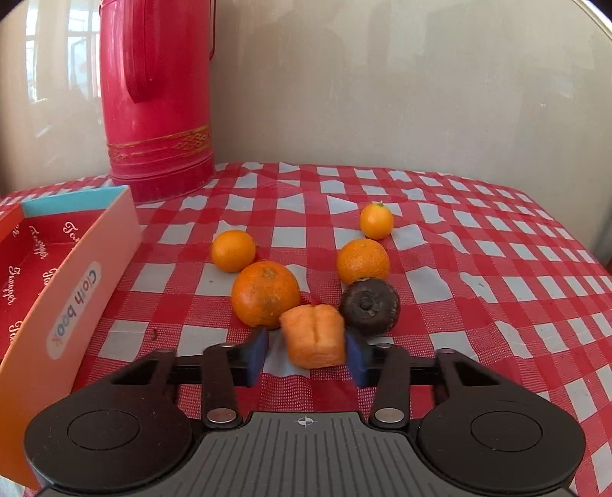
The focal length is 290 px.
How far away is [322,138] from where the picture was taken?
1.374 ft

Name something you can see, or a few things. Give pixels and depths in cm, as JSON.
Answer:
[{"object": "lobed orange fruit", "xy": [313, 335], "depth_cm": 13.9}, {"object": "red box", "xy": [77, 275], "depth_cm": 13.5}]

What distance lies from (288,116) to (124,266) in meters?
0.323

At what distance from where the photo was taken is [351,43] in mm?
326

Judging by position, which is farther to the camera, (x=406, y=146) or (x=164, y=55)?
(x=406, y=146)

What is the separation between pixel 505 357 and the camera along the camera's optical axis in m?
0.148

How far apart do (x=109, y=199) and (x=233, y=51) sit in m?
0.288

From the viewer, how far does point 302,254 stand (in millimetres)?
235

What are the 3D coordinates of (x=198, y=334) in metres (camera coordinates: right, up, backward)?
(-0.066, -0.043, -0.164)

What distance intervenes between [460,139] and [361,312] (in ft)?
1.408

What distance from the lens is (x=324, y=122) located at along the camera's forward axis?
403mm

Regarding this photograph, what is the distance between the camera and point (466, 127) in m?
0.404

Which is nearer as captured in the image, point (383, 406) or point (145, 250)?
point (383, 406)

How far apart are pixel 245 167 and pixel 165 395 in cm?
37.1

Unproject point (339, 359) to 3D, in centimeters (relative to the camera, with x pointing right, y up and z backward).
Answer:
(1.7, -4.8, -13.9)

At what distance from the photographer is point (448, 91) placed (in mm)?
366

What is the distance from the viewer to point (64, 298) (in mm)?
120

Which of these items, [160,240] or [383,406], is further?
[160,240]
